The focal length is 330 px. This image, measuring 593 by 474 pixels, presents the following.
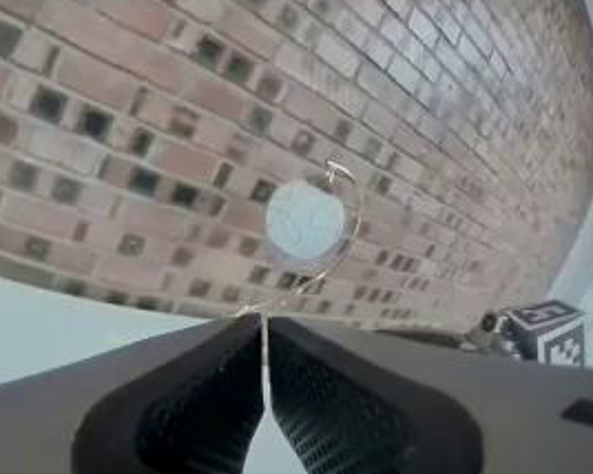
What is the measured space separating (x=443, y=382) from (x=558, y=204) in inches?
91.88

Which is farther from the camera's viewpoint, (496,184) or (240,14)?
(496,184)

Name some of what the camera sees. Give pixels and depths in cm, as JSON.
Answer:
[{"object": "card stand", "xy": [306, 220], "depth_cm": 56.5}]

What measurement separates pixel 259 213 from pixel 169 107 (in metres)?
0.28

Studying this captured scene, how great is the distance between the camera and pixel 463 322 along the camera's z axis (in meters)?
1.64

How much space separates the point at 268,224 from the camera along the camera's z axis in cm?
56.5

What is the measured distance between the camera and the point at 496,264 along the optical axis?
5.071 feet

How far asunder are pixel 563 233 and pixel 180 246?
8.669 ft

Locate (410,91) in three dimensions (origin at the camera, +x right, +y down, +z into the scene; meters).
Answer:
(0.280, -0.334, 0.727)

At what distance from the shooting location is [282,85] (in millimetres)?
559

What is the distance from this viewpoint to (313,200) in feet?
1.82

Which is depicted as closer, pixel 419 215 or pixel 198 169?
pixel 198 169

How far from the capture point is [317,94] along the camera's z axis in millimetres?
604

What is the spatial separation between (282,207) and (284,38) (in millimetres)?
299

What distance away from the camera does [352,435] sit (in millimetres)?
78

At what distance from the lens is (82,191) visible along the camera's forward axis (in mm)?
480

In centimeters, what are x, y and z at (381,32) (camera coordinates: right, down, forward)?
(19.1, -42.0, 60.6)

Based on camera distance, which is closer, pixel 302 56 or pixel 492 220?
pixel 302 56
